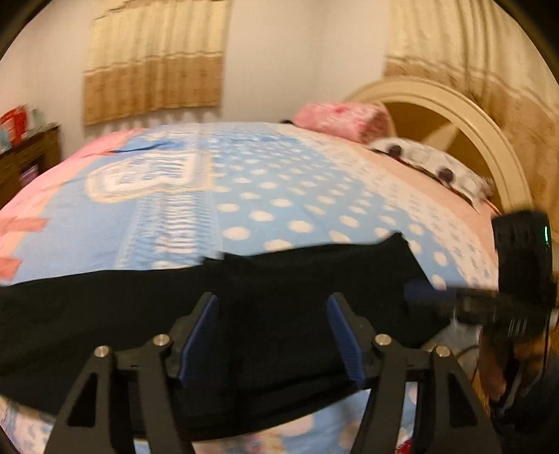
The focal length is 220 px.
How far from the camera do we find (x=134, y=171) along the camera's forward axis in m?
0.436

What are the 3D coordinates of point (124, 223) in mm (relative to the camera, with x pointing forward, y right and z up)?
(267, -231, 8)

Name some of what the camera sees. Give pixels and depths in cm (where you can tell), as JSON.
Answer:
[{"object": "black pants", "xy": [296, 282], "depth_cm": 20.8}, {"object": "bed", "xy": [278, 182], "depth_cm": 44.0}, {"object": "headboard", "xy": [457, 115]}]

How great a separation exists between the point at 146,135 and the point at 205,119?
133.7 cm

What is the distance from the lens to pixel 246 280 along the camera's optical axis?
0.651 feet

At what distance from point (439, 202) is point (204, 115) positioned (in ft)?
7.170

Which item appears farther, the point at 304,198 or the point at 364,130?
the point at 364,130

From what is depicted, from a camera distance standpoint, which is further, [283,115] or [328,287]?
[283,115]

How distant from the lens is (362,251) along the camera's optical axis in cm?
26.1

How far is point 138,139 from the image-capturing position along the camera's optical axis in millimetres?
766

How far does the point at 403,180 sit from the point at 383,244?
505 millimetres

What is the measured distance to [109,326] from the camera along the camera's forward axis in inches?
4.88

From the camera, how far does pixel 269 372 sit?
0.135 metres

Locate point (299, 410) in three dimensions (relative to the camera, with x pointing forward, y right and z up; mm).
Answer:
(121, 17, -138)

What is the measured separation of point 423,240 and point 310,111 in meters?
1.270

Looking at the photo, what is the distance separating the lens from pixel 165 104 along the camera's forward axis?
1.677m

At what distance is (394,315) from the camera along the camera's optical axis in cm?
19.5

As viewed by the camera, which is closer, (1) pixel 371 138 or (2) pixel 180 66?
(1) pixel 371 138
